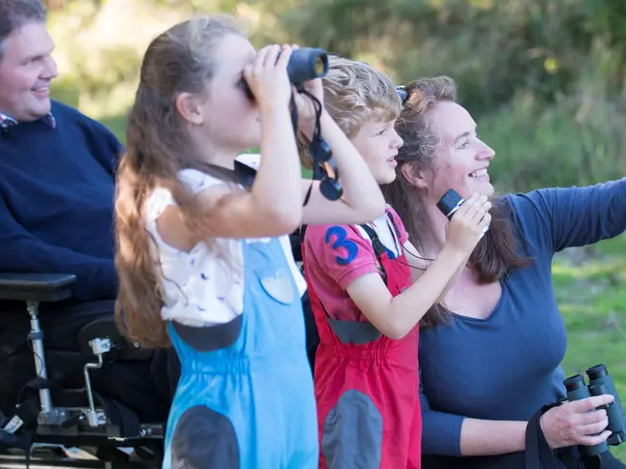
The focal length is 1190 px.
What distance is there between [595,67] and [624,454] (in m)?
4.96

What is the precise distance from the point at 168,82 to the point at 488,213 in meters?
0.83

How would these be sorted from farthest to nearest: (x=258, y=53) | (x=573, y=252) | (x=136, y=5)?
1. (x=136, y=5)
2. (x=573, y=252)
3. (x=258, y=53)

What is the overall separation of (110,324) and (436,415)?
3.03ft

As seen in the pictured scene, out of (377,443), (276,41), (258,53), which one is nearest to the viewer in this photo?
(258,53)

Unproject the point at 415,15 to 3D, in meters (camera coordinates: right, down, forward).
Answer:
(0.91, -1.94, 10.60)

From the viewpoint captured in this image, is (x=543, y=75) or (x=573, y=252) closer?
(x=573, y=252)

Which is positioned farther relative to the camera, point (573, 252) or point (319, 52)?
point (573, 252)

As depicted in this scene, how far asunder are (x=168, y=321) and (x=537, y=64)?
7.79 m

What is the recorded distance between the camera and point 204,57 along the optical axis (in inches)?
90.4

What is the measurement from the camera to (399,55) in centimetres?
1029

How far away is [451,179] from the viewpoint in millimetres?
2960

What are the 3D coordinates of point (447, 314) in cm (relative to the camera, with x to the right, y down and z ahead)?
(34, 20, 296)

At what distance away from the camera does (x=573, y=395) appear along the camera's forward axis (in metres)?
2.84

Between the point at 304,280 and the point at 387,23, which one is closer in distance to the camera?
the point at 304,280

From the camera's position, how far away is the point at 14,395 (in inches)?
138

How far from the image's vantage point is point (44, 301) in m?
3.22

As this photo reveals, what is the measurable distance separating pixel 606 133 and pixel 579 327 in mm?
2498

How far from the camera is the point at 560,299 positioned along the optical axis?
6.31 m

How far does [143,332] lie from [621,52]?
6765 millimetres

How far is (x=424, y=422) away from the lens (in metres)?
2.95

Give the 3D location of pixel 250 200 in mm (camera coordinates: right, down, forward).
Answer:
(-114, -61, 2173)

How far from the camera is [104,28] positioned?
1362 centimetres
